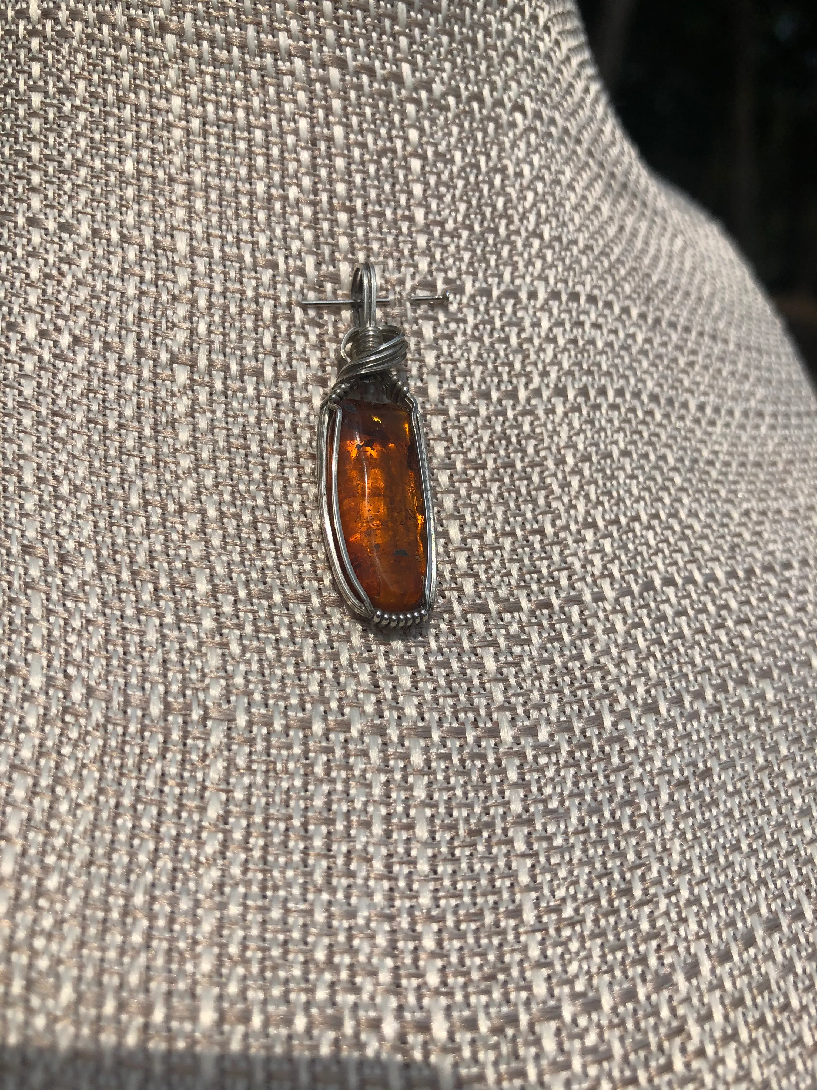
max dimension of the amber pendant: 4.1 cm.
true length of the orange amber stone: 2.4 cm.
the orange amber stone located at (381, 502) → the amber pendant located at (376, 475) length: 0.3 cm.
